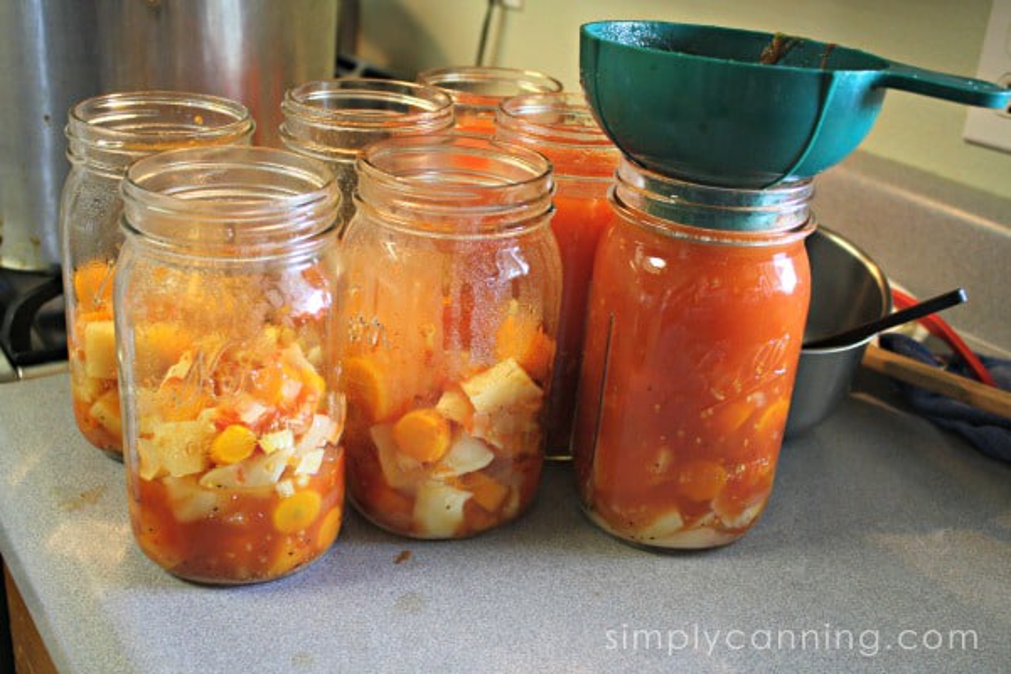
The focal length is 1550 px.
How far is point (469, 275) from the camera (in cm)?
63.0
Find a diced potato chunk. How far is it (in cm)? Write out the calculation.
Position in the image: (501, 388)
Endpoints: (464, 391), (536, 385)
Apparent size = sqrt((536 - 464)**2 + (391 - 385)**2) = 72 px
Actual size ~ 3.0 cm
Distance = focal length * actual size / apparent size = 1550 * 3.0 / 72 = 64.6 cm
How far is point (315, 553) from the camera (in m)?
0.636
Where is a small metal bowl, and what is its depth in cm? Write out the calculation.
Position in the image: (831, 315)
Endpoints: (807, 430), (851, 243)
Apparent size = sqrt((851 - 807)**2 + (430 - 243)**2) = 192 px
Actual size ~ 9.8 cm
Distance = focal length * actual size / apparent size = 1550 * 9.8 / 192 = 79.1 cm
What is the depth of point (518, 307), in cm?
64.3
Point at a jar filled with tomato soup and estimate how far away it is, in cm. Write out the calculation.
Position in the image: (231, 363)
Endpoints: (224, 150), (235, 582)
Apparent size = sqrt((235 - 224)**2 + (582 - 150)**2) = 432 px
Actual size ~ 16.9 cm
Distance = focal length * actual size / apparent size = 1550 * 16.9 / 432 = 60.6 cm
